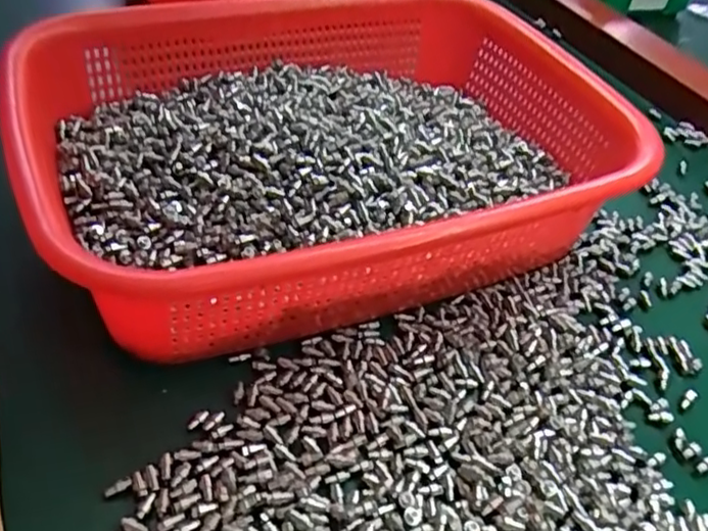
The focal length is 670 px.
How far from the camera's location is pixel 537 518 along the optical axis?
0.809ft

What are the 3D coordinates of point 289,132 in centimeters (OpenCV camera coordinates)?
(-3.2, -6.6, 33.0)

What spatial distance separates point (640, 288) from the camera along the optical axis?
353mm

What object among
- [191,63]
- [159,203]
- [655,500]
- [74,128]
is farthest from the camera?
[191,63]

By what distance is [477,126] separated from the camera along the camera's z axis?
1.309 ft

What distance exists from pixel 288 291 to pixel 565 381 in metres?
0.131

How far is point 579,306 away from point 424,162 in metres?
0.106

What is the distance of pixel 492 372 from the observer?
0.981 feet

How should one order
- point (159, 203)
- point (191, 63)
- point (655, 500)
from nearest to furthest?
point (655, 500)
point (159, 203)
point (191, 63)

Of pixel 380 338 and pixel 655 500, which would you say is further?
pixel 380 338

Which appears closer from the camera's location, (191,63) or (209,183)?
(209,183)

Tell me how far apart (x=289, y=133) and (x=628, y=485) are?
0.215 metres

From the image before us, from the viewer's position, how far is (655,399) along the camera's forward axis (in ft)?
0.989

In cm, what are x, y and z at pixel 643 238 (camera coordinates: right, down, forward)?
(16.1, -1.5, 38.0)

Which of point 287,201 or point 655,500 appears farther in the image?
point 287,201

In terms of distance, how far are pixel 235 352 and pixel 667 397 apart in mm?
191

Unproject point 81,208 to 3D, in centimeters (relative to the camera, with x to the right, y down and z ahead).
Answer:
(-12.5, -2.6, 30.2)

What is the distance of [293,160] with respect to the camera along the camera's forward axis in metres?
0.318

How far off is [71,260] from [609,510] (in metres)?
0.214

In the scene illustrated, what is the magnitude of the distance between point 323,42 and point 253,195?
0.493ft

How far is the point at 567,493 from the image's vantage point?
10.11 inches

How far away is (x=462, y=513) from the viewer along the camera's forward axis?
249 mm

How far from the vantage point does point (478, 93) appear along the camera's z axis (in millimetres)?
423
